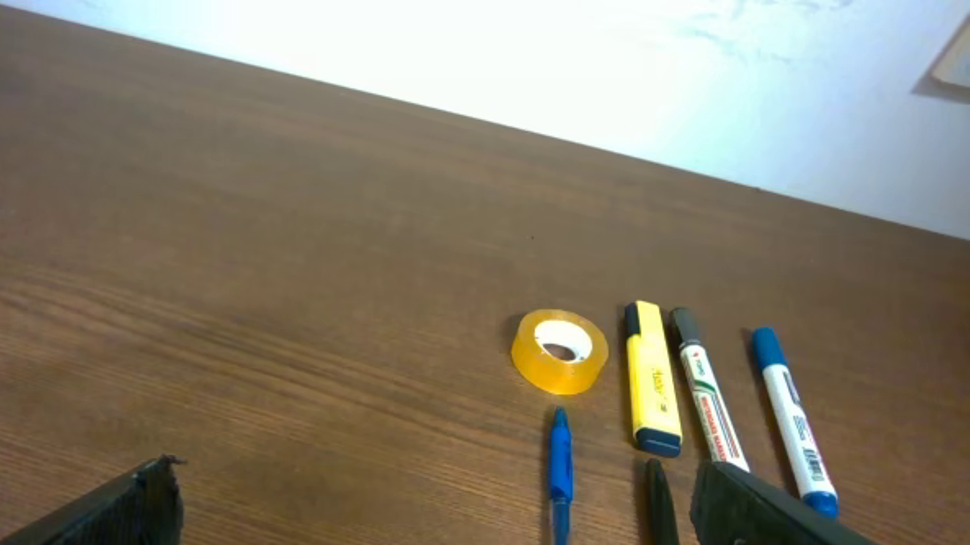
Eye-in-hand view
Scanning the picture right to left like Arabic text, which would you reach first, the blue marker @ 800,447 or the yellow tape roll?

The blue marker.

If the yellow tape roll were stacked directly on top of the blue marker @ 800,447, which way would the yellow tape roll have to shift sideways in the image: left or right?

Right.

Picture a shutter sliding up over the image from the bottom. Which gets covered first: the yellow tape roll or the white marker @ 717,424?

The white marker.

